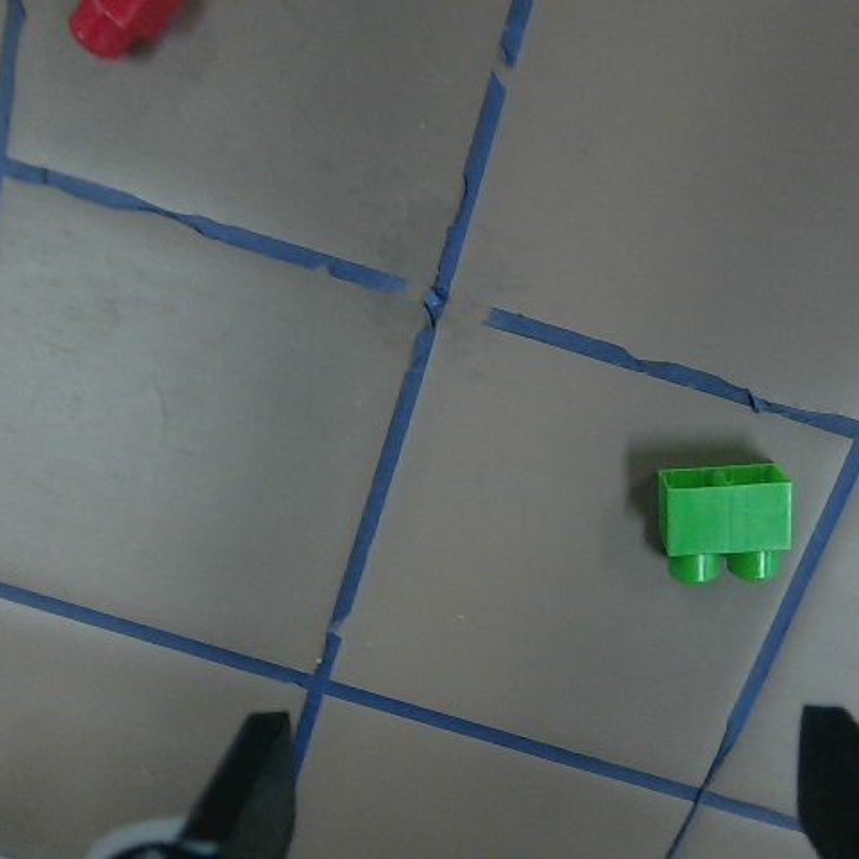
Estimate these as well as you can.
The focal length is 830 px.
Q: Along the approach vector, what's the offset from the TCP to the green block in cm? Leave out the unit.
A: 26.1
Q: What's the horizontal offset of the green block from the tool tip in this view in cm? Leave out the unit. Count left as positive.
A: -11.1
